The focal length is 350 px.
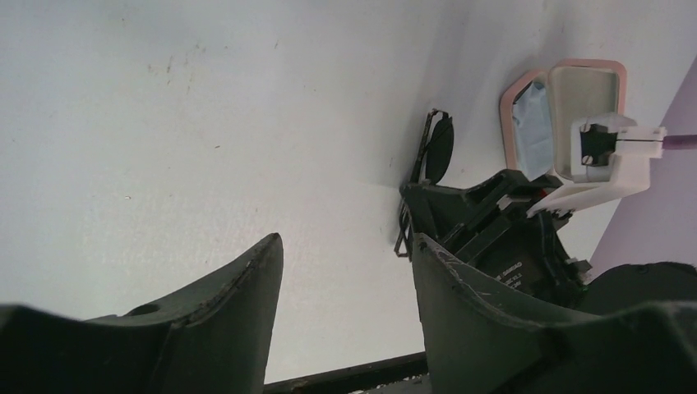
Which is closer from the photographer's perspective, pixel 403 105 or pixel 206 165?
pixel 206 165

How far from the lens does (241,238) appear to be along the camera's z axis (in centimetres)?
26.7

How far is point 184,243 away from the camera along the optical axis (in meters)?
0.24

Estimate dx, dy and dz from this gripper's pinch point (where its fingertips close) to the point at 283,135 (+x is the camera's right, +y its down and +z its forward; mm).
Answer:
(-46, -64, 106)

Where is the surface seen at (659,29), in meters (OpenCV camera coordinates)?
(0.461, -0.253, 0.522)

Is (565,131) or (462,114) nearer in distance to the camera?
(462,114)

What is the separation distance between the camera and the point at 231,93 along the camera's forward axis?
225mm

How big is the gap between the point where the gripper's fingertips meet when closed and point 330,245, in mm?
171

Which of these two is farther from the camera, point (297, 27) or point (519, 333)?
point (297, 27)

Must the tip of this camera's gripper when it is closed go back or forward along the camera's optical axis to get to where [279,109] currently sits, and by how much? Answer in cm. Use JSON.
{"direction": "forward", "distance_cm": 9.8}

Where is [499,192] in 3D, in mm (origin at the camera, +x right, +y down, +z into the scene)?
(101, -4, 237)

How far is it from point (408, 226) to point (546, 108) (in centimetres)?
22.4

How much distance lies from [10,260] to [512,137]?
429 mm

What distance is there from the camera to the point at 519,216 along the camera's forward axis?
0.23 m

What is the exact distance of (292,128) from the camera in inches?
10.12

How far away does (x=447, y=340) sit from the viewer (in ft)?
0.31

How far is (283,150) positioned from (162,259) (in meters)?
0.11

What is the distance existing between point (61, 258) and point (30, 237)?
0.02m

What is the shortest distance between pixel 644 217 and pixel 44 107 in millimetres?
910

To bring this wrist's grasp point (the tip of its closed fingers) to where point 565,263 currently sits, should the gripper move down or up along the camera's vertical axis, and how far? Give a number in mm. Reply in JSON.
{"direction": "down", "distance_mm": 25}

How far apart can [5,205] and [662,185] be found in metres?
0.94

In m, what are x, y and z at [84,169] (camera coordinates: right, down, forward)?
(-0.149, -0.016, 0.196)

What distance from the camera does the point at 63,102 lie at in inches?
7.12

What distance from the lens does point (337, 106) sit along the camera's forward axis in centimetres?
27.1

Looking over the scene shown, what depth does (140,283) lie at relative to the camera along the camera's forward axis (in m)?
0.24

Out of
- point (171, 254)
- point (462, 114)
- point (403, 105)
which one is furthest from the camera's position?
point (462, 114)

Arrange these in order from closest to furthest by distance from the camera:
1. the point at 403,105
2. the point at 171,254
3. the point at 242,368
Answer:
the point at 242,368 < the point at 171,254 < the point at 403,105
